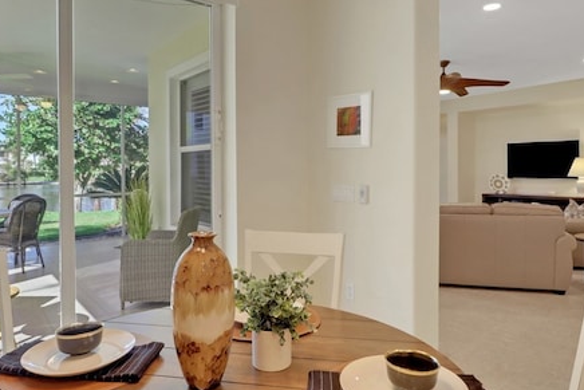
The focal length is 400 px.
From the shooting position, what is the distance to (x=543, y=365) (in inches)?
98.4

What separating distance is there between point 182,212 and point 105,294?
684 millimetres

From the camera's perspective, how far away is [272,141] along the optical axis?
282 cm

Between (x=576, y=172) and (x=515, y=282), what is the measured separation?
4075 mm

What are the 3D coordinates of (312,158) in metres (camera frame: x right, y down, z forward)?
(0.15, -0.27, 2.99)

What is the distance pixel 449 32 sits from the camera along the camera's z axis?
4270 mm

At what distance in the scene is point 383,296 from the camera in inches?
96.0

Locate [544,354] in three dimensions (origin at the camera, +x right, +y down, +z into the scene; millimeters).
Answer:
(1645, 1037, 2642)

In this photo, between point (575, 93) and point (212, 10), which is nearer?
point (212, 10)

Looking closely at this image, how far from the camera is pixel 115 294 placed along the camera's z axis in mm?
2401

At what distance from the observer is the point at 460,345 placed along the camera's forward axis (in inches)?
110

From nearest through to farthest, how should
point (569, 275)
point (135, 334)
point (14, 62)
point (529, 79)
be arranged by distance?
1. point (135, 334)
2. point (14, 62)
3. point (569, 275)
4. point (529, 79)

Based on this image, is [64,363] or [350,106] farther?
[350,106]

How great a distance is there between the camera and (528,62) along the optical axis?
17.9 feet

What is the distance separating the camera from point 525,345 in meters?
2.78

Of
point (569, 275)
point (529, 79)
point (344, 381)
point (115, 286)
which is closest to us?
point (344, 381)

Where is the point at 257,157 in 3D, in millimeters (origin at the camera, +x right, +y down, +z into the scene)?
(-234, -258, 2737)

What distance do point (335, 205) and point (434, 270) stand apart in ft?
2.56

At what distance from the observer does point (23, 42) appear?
203cm

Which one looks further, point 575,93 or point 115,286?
point 575,93

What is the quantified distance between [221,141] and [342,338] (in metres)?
1.79

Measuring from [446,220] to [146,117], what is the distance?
311 centimetres

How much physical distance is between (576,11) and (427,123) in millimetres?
2619
